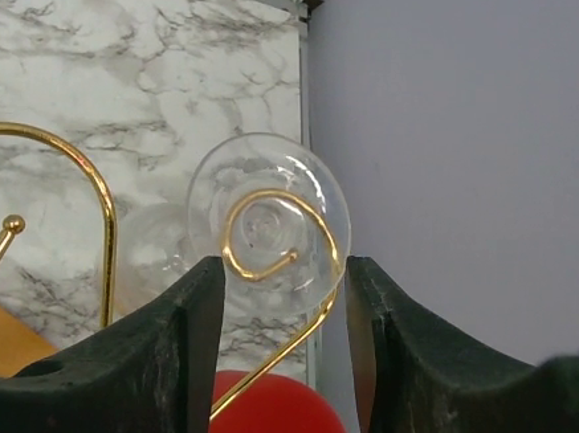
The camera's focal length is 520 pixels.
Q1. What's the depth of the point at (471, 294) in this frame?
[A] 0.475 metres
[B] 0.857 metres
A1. [A] 0.475 metres

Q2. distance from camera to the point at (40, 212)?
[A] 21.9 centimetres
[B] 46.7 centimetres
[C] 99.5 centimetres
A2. [B] 46.7 centimetres

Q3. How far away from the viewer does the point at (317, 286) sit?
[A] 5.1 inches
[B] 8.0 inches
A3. [B] 8.0 inches

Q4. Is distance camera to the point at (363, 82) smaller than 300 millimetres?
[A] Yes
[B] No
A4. [B] No

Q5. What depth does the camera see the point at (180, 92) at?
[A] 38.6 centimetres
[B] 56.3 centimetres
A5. [B] 56.3 centimetres

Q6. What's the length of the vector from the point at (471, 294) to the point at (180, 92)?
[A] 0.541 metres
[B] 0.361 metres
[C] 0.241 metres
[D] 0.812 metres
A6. [B] 0.361 metres

